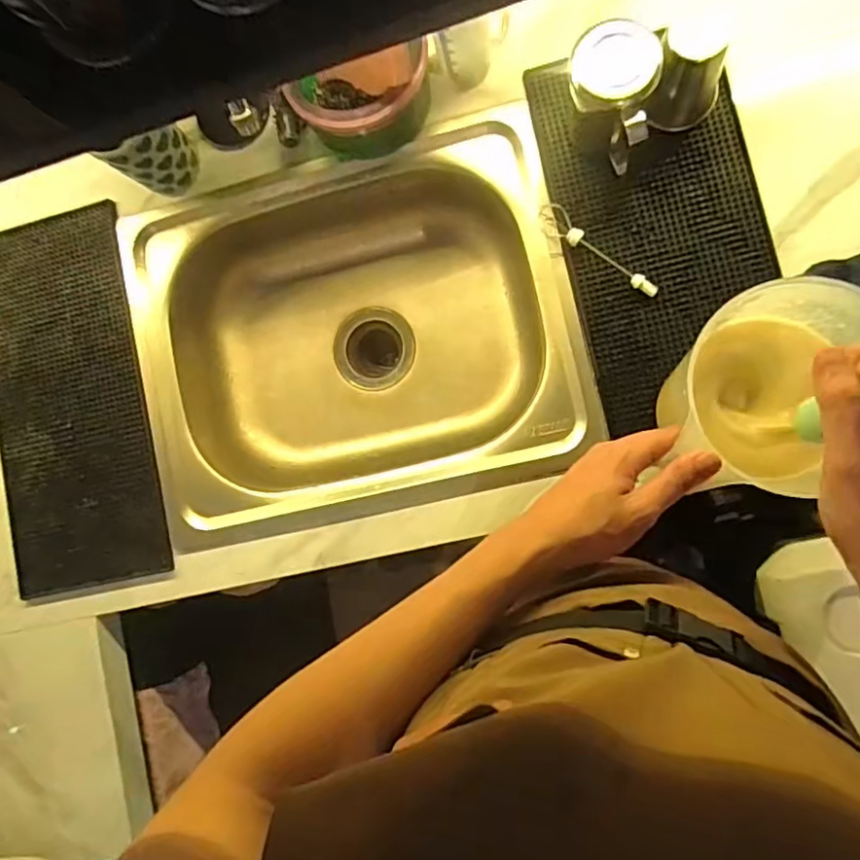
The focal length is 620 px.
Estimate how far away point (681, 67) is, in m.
0.552
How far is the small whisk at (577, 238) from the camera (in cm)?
63.1
